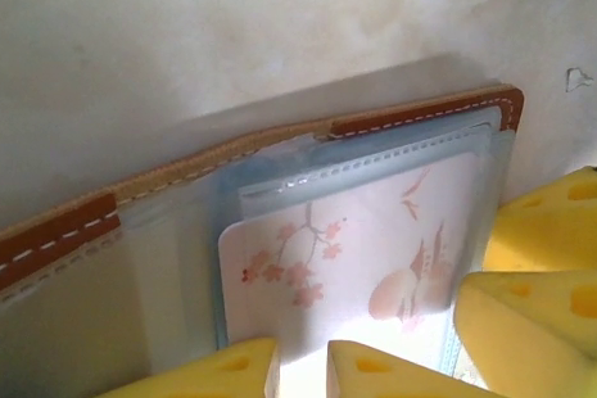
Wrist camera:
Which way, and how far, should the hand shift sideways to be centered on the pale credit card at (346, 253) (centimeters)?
right 0.8
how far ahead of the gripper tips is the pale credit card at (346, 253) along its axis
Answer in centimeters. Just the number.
1.0
